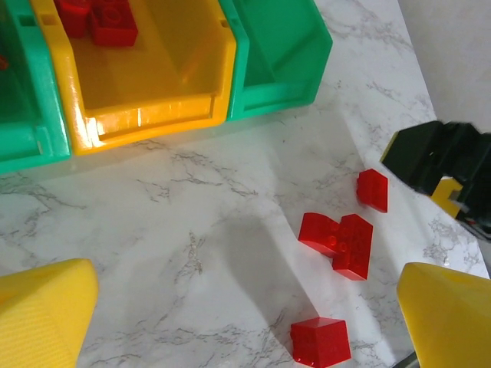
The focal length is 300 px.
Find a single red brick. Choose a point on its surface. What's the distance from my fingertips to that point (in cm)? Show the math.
Where the fingertips would meet: pixel (247, 276), depth ≈ 9.5 cm
Single red brick: pixel (321, 341), depth ≈ 24.7 cm
Ahead = object depth − fingertip depth = 24.7 − 9.5 = 15.2 cm
Right of the fingertips ≈ 6.2 cm
Down from the fingertips ≈ 10.2 cm
Straight-line distance = √(ahead² + right² + down²) = √(15.2² + 6.2² + 10.2²) = 19.3 cm
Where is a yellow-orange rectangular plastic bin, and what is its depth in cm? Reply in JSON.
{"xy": [145, 122], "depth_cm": 21.0}
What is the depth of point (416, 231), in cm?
42.2
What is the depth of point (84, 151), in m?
0.189
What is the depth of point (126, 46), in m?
0.255
